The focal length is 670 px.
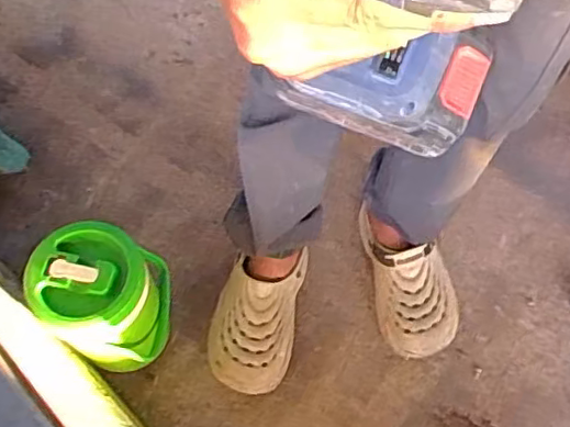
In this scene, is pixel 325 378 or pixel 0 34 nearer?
pixel 325 378

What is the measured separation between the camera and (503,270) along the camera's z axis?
40.98 inches

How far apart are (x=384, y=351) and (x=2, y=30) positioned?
82.9cm

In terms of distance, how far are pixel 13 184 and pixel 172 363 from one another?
0.361 metres

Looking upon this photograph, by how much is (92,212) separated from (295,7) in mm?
848

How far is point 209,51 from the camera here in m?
1.174

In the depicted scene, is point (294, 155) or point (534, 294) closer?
point (294, 155)

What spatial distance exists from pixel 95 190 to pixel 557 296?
73.0cm

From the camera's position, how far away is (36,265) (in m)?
0.760

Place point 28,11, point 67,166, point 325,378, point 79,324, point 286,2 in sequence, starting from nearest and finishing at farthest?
point 286,2 < point 79,324 < point 325,378 < point 67,166 < point 28,11

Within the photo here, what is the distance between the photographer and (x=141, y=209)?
41.17 inches

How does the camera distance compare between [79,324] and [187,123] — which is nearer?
[79,324]

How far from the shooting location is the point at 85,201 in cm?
103.7

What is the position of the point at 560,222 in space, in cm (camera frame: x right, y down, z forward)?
(44.5, 1.4, 107.4)

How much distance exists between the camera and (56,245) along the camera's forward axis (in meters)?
0.777

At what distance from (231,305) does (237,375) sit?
95 mm

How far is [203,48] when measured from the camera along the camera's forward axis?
117.7 centimetres

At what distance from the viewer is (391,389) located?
37.51 inches

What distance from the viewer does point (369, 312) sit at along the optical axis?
0.996m

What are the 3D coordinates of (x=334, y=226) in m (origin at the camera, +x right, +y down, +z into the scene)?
(0.079, 0.021, 1.066)

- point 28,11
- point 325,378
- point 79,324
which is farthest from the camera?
point 28,11

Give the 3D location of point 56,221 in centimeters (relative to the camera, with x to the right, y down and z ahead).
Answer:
(-34.1, 1.1, 101.1)

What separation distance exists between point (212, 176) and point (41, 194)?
0.261 m
